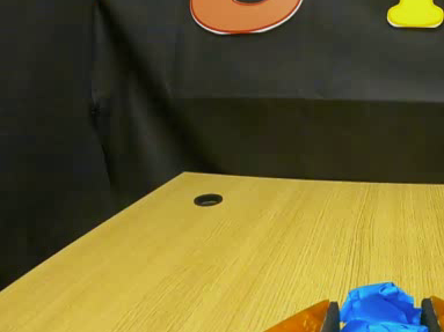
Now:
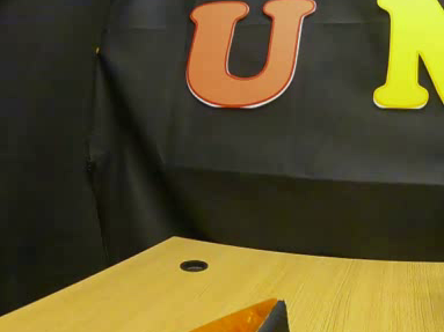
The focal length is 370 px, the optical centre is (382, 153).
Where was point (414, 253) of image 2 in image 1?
[434, 176]
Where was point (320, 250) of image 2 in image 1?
[337, 176]
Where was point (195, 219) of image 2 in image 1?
[205, 150]
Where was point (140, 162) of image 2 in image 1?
[146, 99]
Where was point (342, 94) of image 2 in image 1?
[355, 14]
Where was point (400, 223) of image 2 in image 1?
[418, 146]
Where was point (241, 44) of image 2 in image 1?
out of view
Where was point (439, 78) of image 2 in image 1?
out of view
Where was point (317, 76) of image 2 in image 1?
out of view
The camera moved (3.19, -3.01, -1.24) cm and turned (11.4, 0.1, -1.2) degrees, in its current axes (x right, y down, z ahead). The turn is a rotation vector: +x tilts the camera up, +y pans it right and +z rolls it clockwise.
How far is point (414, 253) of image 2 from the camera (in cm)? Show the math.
In image 1: (434, 176)
Lens distortion: too large to triangulate
Depth by eye ≈ 71.7 cm
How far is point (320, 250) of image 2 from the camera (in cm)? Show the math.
In image 1: (337, 176)
Lens distortion: too large to triangulate
Depth by eye ≈ 72.6 cm
